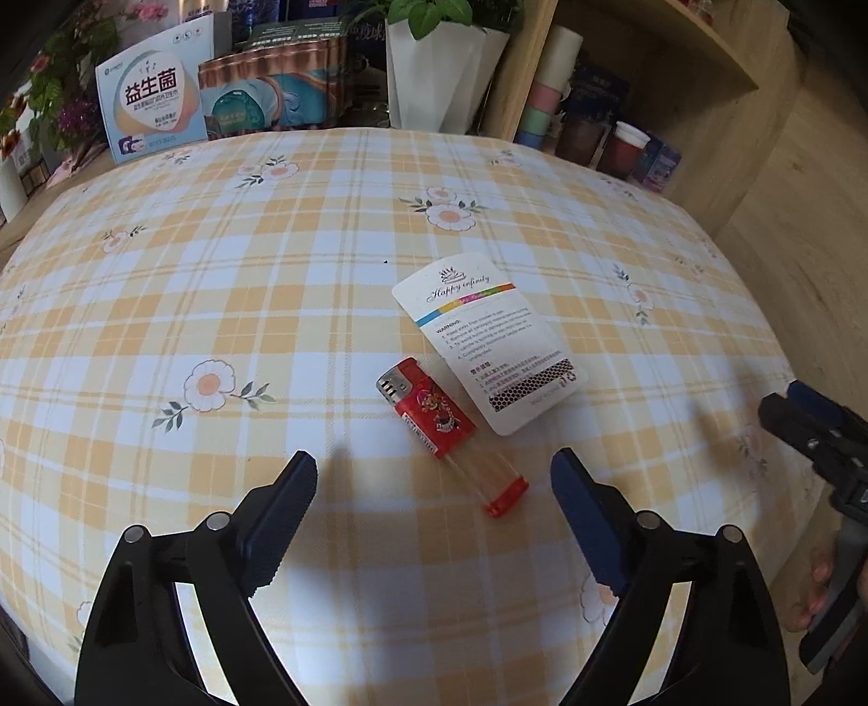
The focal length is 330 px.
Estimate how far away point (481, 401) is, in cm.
15.2
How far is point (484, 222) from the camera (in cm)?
25.4
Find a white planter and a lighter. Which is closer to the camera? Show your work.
White planter: at (438, 74), depth ≈ 31.2 cm
Lighter: at (417, 398), depth ≈ 15.0 cm
Comparison: 15.0 < 31.2
Answer: lighter
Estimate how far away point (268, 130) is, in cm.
33.3
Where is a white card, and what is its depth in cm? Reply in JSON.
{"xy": [498, 346], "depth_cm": 16.9}
